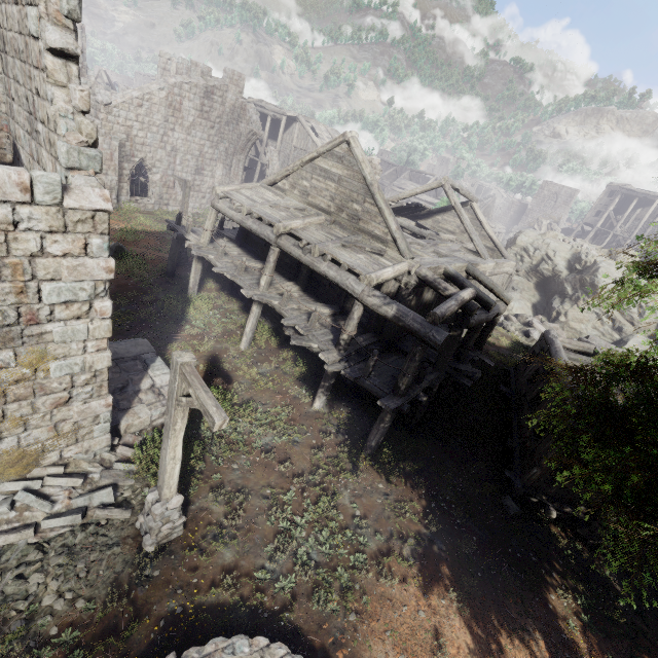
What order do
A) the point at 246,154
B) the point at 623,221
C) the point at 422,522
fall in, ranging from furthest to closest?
the point at 623,221, the point at 246,154, the point at 422,522

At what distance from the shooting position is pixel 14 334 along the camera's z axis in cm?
555

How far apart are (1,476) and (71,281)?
454cm

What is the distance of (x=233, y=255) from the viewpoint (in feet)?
50.5

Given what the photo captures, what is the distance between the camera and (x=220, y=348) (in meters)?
13.8

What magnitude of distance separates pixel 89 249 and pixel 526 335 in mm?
25355

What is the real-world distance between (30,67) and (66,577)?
9400 millimetres

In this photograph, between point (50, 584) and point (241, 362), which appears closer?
point (50, 584)

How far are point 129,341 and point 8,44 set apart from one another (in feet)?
25.6

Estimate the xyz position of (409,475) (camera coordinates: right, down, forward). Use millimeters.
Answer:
(2585, 4693, 10539)

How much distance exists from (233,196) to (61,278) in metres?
9.61

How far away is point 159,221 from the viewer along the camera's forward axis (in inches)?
1001

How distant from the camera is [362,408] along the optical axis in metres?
12.7

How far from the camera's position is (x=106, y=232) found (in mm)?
5723

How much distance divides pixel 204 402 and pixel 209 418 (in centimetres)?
25

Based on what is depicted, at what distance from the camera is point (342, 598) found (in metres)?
7.12

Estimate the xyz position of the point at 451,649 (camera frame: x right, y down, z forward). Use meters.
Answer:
(2.56, 6.67, 6.85)

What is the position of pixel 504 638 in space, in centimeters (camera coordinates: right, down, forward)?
(387, 684, 726)

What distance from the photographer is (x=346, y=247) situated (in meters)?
11.7

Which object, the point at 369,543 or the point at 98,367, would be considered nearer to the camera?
the point at 98,367

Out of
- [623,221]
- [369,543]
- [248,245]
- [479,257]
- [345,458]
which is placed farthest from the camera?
[623,221]

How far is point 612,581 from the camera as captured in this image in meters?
9.16

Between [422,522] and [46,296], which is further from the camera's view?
[422,522]
